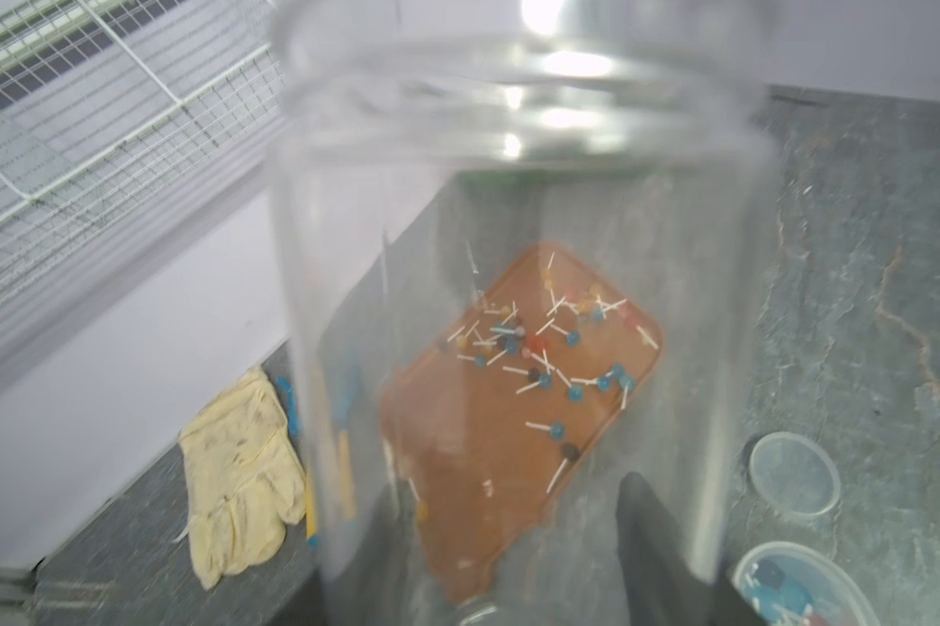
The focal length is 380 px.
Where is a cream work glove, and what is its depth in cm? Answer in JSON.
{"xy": [244, 467], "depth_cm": 45.0}
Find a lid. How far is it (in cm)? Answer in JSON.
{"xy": [791, 467], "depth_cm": 29.2}
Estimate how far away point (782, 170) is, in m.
0.461
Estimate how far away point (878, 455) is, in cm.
28.0
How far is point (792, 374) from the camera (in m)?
0.330
